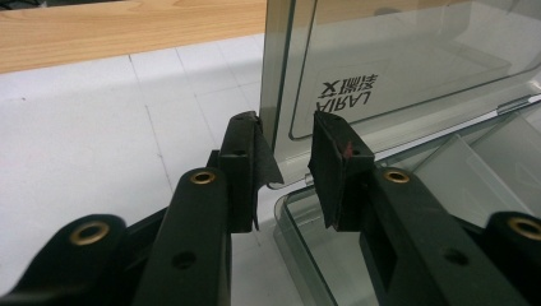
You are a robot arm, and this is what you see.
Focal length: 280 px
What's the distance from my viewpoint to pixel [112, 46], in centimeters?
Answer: around 22.1 cm
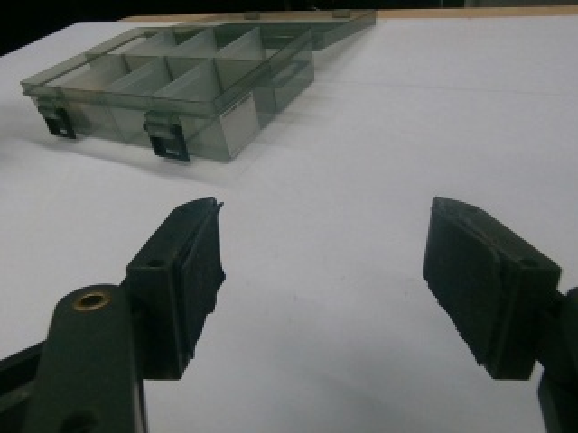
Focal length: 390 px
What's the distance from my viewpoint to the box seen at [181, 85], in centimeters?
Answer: around 25.8 cm
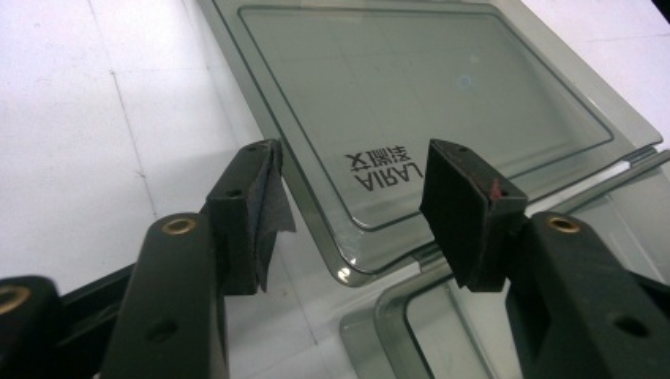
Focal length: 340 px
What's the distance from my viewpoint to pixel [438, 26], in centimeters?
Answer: around 19.5 cm
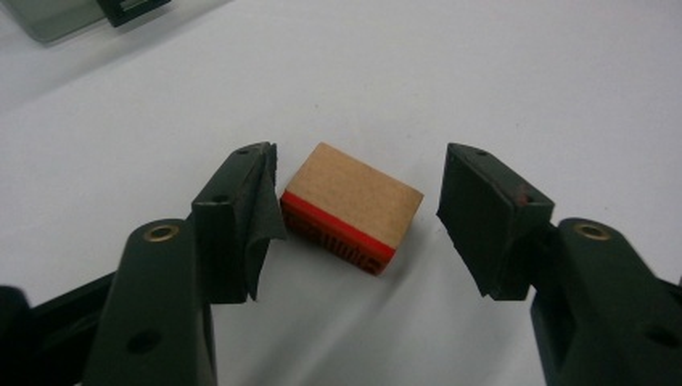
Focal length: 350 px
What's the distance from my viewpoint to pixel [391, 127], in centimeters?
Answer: around 13.2 cm
